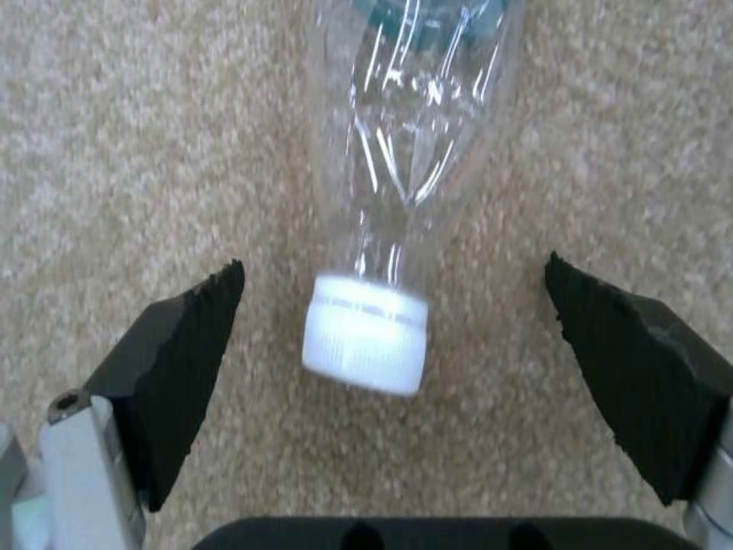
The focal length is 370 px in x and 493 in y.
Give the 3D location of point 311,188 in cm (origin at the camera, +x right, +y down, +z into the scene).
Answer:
(-2.1, -2.6, 14.7)

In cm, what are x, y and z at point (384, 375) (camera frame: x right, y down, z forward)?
(0.5, 1.8, 9.0)

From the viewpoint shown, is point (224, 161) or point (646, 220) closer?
point (646, 220)

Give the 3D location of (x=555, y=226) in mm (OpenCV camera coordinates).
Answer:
(67, -13, 130)

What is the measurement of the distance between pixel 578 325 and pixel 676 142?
0.228 feet

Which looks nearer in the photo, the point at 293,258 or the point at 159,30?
the point at 293,258

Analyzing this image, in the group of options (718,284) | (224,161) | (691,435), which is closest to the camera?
(691,435)

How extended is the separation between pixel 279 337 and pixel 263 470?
0.116 ft

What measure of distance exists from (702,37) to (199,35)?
202 mm

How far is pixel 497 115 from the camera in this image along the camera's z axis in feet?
0.45

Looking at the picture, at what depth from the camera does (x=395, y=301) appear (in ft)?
0.30

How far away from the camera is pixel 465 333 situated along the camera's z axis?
0.13 metres

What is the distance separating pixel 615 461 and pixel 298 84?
15.4cm

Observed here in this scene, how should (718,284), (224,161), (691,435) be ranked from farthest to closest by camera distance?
1. (224,161)
2. (718,284)
3. (691,435)

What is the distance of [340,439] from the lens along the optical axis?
127 mm

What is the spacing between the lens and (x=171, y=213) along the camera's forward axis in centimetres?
15.3

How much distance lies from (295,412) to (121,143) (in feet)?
0.39

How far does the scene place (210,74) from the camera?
0.536 feet

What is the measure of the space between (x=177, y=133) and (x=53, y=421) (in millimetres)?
119

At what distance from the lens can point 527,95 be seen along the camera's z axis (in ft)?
0.46

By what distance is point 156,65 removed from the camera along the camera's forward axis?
0.546 feet

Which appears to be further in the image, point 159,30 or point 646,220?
point 159,30

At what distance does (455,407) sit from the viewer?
124 millimetres
